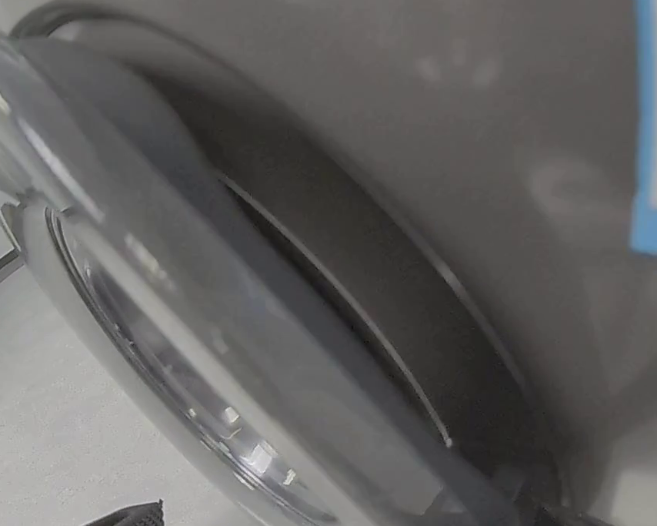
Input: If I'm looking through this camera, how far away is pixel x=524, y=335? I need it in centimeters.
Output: Approximately 6.3 cm.
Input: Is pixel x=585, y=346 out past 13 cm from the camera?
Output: No.
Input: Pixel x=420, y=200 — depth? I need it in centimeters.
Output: Approximately 6.3 cm.
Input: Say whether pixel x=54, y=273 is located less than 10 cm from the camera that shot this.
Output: No.
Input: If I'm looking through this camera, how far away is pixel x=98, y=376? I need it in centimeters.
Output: Approximately 114.1 cm.
